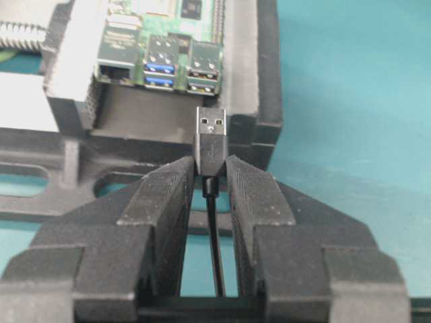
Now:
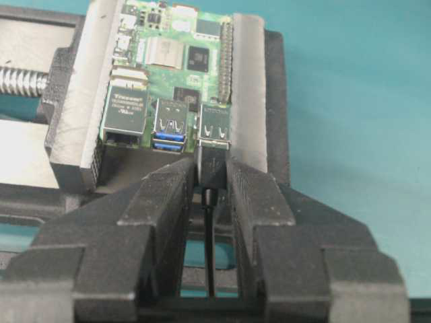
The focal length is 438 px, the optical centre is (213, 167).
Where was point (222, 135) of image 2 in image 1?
[211, 66]
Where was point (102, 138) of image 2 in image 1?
[96, 74]
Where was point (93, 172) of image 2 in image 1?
[88, 110]
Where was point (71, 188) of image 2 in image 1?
[69, 131]
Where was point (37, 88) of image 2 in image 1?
[37, 41]
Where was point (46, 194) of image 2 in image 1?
[46, 139]
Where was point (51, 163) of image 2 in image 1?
[47, 97]
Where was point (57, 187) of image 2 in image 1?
[56, 130]
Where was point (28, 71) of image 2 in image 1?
[29, 25]
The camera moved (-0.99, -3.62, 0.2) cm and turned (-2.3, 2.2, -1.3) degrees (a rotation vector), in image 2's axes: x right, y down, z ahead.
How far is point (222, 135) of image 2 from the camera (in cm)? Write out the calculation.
Match in image 1: (211, 66)
Lens distortion: small
Corrected for the turn = (211, 66) rotated by (2.3, -2.2, 1.3) degrees = (197, 47)
Parallax in y = 47 - 135 = -88 px
Pixels from centre = 47 - 167 = -120 px
Depth = (focal length * move down - pixels from centre * move ahead) / parallax = (438 * (-3.62) - (-120) * 0.2) / (-88) = (-1585.56 - (-24)) / (-88) = -1561.56 / (-88) = 17.7 cm
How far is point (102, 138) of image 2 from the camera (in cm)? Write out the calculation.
Match in image 1: (96, 74)
Lens distortion: small
Corrected for the turn = (96, 74) rotated by (2.3, -2.2, 1.3) degrees = (79, 51)
Parallax in y = 51 - 138 = -87 px
Pixels from centre = 51 - 167 = -116 px
Depth = (focal length * move down - pixels from centre * move ahead) / parallax = (438 * (-3.62) - (-116) * 0.2) / (-87) = (-1585.56 - (-23.2)) / (-87) = -1562.36 / (-87) = 18.0 cm
